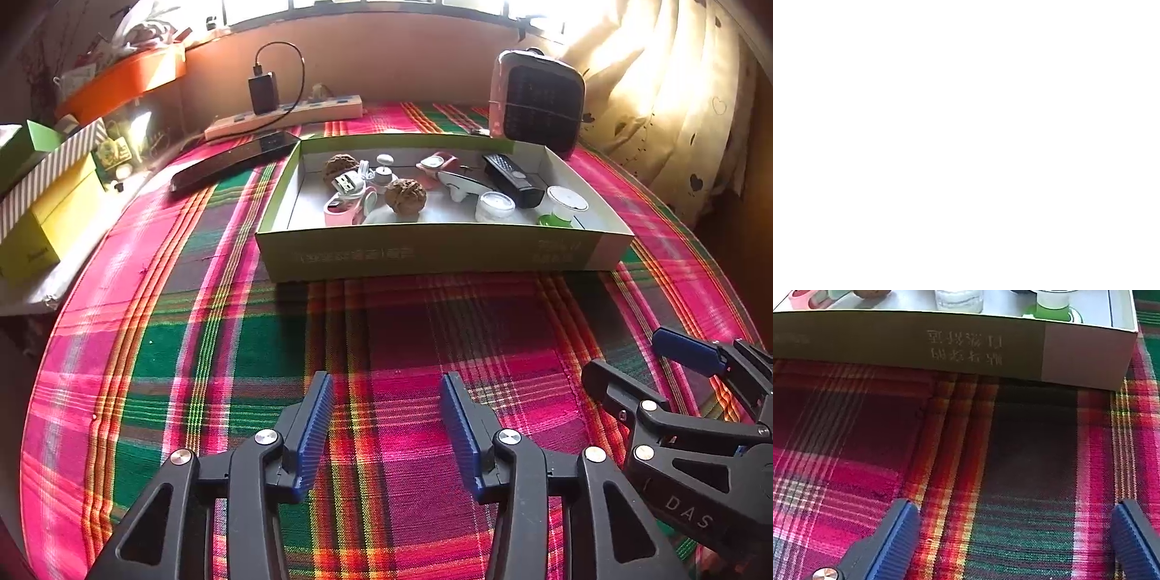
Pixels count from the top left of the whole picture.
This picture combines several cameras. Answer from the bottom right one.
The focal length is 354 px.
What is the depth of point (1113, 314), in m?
0.18
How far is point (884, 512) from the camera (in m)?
0.12
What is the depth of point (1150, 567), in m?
0.08
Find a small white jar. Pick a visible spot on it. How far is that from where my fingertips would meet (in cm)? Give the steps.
Where the fingertips would meet: at (1014, 512), depth ~ 12.9 cm
Small white jar: at (959, 290), depth ~ 17.9 cm
Ahead = object depth - fingertip depth = 17.9 - 12.9 = 5.0 cm
Right of the fingertips ~ -2.9 cm
Down from the fingertips ~ -10.3 cm
Distance = sqrt(ahead**2 + right**2 + down**2) = sqrt(5.0**2 + (-2.9)**2 + (-10.3)**2) = 11.8 cm
